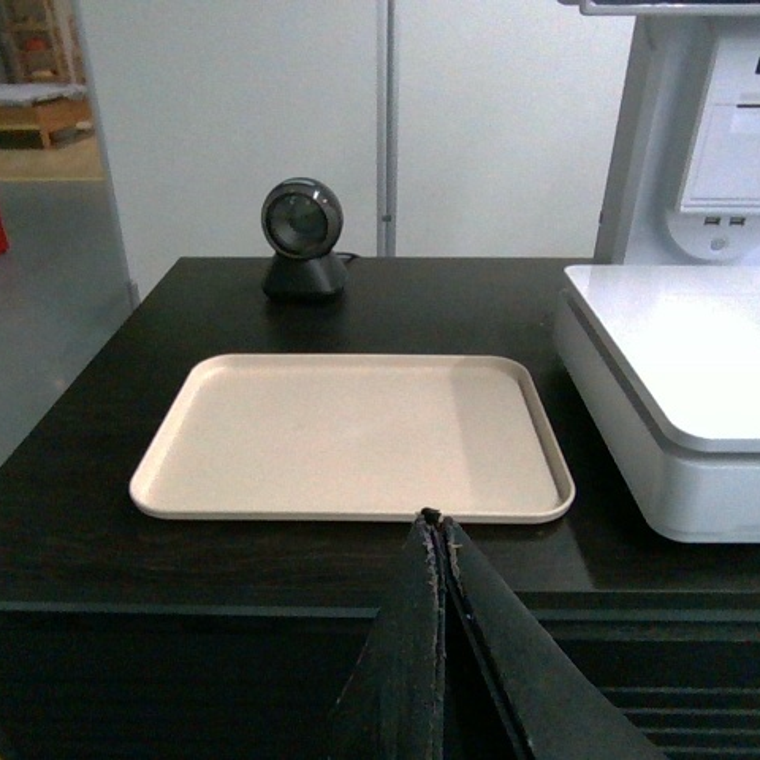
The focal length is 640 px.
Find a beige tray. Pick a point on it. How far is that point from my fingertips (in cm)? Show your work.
Where the fingertips would meet: pixel (432, 537), depth ≈ 10.0 cm
Beige tray: pixel (268, 436), depth ≈ 50.1 cm
Ahead = object depth − fingertip depth = 50.1 − 10.0 = 40.1 cm
Right of the fingertips ≈ -9.4 cm
Down from the fingertips ≈ 1.1 cm
Straight-line distance = √(ahead² + right² + down²) = √(40.1² + (-9.4)² + 1.1²) = 41.2 cm
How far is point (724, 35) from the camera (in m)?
0.53
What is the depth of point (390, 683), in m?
0.07
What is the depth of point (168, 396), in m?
0.56
